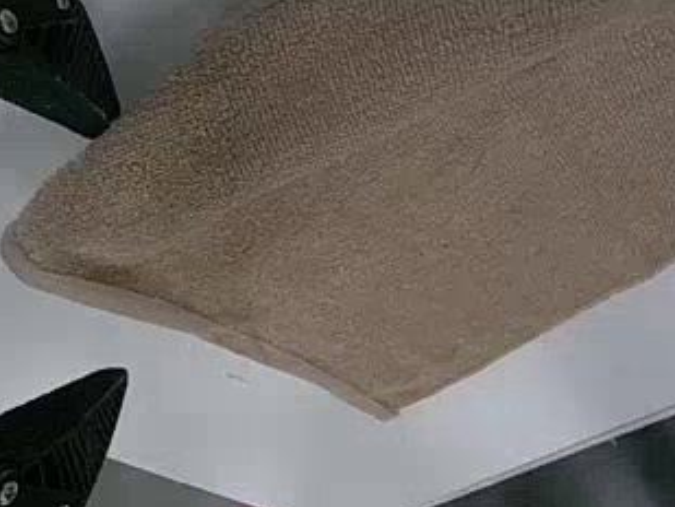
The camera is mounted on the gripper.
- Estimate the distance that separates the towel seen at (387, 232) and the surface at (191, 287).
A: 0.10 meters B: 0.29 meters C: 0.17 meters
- A
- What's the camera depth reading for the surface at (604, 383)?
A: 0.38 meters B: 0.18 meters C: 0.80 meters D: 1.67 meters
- A
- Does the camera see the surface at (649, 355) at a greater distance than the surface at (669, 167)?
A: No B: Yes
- B
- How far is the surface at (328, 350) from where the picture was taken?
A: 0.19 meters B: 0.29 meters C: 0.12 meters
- B
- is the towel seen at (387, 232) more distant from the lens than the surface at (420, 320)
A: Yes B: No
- B
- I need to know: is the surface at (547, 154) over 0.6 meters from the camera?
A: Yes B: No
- B
